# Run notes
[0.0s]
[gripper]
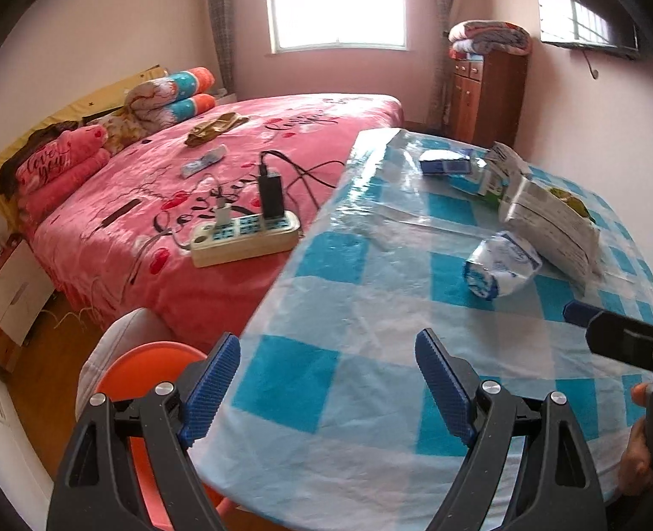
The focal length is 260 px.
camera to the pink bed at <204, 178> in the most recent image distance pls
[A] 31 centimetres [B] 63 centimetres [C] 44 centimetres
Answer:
B
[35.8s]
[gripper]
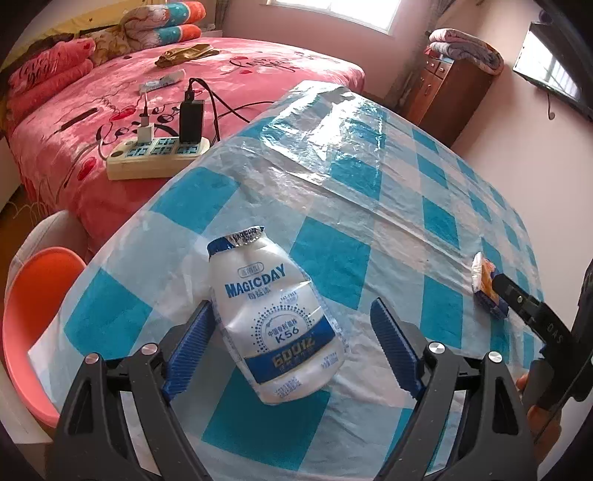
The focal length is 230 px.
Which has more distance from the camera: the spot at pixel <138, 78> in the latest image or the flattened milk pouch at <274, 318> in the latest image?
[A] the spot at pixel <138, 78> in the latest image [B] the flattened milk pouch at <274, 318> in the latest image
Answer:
A
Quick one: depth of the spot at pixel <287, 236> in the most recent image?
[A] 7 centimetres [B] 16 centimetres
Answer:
B
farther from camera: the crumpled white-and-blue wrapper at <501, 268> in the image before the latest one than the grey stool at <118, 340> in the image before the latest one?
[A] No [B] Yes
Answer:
A
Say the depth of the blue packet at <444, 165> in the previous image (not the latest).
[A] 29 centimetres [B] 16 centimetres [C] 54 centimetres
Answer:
A
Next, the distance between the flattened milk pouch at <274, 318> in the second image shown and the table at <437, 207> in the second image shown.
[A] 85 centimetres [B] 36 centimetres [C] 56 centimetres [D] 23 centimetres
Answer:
D
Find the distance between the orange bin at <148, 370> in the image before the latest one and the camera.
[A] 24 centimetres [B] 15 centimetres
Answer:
A
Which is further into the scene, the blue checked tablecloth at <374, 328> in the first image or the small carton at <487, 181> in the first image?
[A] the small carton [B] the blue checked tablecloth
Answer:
A
